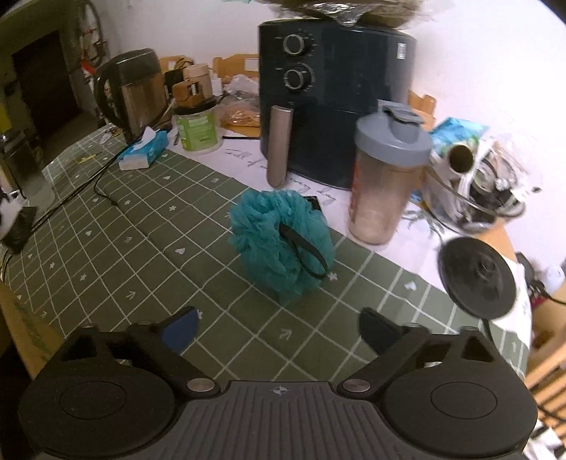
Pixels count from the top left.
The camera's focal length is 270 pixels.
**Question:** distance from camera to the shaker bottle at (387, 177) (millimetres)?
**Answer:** around 254 millimetres

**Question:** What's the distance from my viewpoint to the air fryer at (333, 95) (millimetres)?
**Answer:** around 311 millimetres

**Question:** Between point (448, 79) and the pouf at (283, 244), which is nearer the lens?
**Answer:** the pouf at (283, 244)

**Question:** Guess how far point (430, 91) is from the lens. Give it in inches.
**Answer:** around 18 inches

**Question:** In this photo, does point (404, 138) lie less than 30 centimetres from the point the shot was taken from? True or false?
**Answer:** true

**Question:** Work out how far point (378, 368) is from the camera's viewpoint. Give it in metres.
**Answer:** around 0.07 metres

